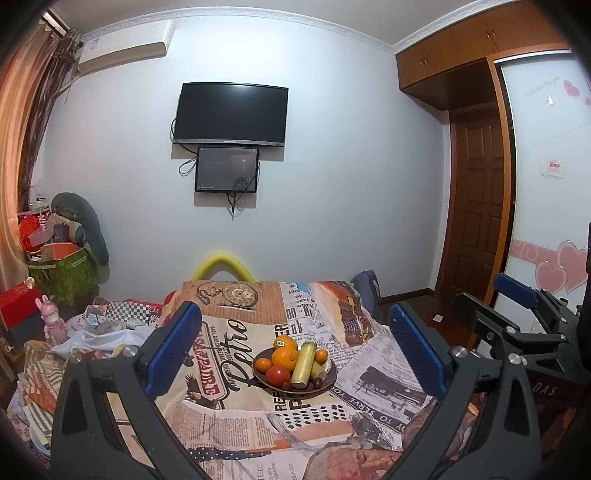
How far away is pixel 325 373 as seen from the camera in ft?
1.40

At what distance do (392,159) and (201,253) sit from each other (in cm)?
167.4

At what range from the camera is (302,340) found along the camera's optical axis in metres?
0.59

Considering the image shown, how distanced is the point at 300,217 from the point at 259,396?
4.294 feet

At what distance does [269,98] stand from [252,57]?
1.372 feet

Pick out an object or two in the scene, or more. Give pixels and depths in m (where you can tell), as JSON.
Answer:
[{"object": "green box", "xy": [63, 273]}, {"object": "newspaper-print cloth", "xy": [236, 417], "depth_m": 0.312}, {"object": "red fruit", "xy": [278, 374], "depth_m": 0.397}, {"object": "yellow-green cylinder", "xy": [304, 364], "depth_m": 0.421}, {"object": "wooden door", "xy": [477, 207], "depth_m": 1.595}, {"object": "TV", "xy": [231, 113], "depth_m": 1.257}]

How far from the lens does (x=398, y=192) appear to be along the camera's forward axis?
1807mm

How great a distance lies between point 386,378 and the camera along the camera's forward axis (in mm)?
436

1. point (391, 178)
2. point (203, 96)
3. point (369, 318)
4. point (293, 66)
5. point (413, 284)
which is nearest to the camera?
point (369, 318)

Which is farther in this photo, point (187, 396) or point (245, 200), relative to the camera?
point (245, 200)

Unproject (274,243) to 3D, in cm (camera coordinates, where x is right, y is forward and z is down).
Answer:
(-15.1, 157.6, 4.1)

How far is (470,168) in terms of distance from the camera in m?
1.62

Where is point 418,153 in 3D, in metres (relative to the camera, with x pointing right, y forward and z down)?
(1.150, 1.808, -0.796)

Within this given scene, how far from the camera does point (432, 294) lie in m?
2.13

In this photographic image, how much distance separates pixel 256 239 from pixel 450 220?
188.5cm

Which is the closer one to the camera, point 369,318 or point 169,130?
point 369,318

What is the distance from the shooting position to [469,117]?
4.923ft

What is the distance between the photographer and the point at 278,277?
1631mm
